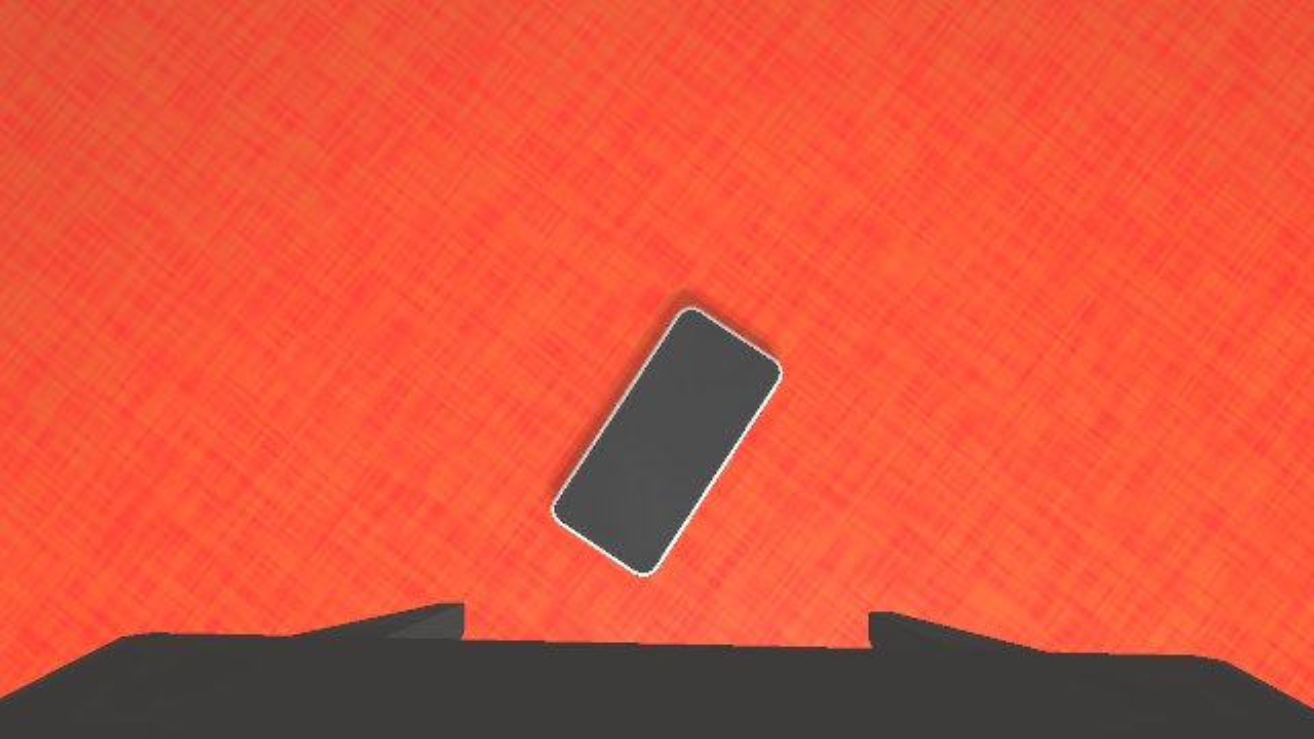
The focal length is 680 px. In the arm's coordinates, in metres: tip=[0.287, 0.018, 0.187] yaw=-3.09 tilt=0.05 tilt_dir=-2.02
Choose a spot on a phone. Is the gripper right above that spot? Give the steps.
Phone: at (666, 442)
Spot straight below the gripper: (657, 471)
Offset right in the image ≈ 0.005 m
Offset up in the image ≈ 0.018 m
Image right, in the arm's axes = (cos(yaw), sin(yaw)) = (cos(-3.09), sin(-3.09)) = (-0.999, -0.052)
Image up, in the arm's axes = (-sin(yaw), cos(yaw)) = (0.052, -0.999)
Move = offset right × image right + offset up × image up = 0.005 × (-0.999, -0.052) + 0.018 × (0.052, -0.999) = (-0.004, -0.018) m
Target = tip + move = (0.287, 0.018) + (-0.004, -0.018) = (0.283, 0.000) m
Length of the move = √((-0.004)² + (-0.018)²) = 0.018 m
Lined up (within 0.02 m)? 0.018 < 0.02, so yes
